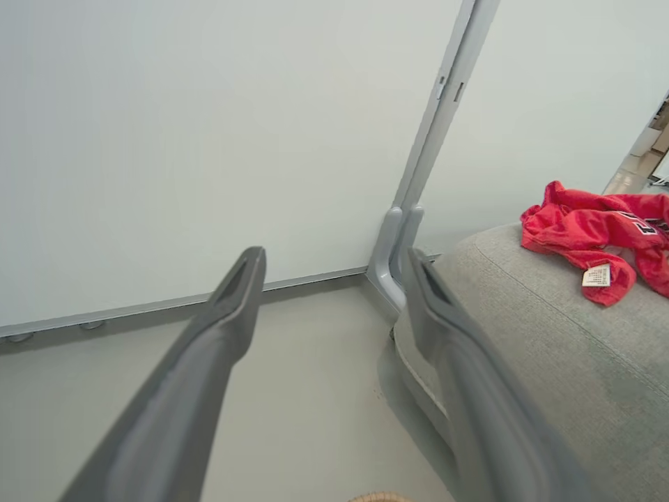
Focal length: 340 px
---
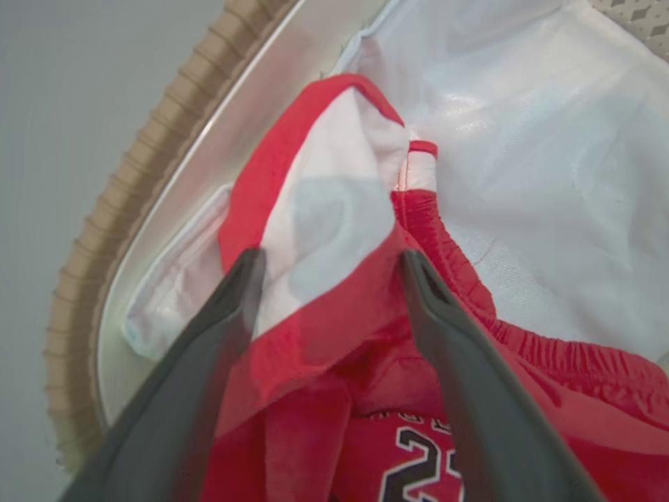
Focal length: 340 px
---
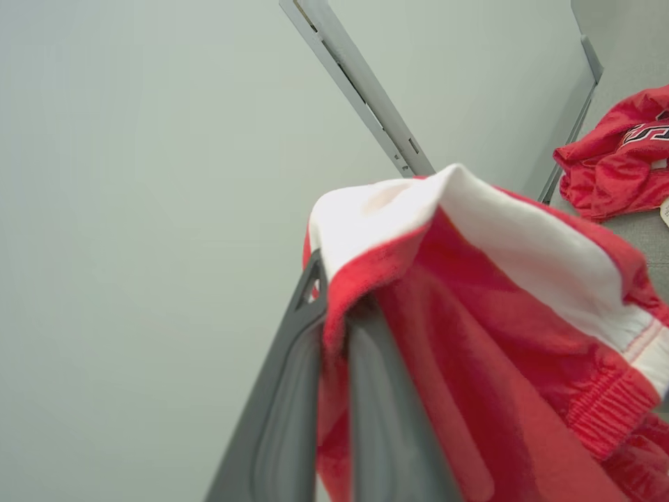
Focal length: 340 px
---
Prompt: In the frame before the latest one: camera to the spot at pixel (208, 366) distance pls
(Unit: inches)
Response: 2.7 in

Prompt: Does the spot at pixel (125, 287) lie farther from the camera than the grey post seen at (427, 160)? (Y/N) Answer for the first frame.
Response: N

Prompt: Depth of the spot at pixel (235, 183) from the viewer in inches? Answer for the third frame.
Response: 19.3 in

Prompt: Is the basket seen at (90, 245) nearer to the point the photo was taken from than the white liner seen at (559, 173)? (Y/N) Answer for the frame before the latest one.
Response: Y

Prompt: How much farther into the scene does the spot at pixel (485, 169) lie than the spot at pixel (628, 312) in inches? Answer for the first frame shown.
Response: 17.9 in

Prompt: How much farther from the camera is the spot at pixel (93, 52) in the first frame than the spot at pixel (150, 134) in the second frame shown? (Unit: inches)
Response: 10.2 in

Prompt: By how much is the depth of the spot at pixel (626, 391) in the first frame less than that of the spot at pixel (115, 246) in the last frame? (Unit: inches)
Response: 2.9 in

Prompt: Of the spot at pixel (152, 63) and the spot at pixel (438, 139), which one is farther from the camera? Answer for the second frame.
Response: the spot at pixel (152, 63)

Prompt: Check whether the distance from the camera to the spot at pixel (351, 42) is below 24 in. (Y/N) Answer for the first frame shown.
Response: Y

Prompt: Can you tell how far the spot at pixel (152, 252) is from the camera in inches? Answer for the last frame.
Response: 16.9 in

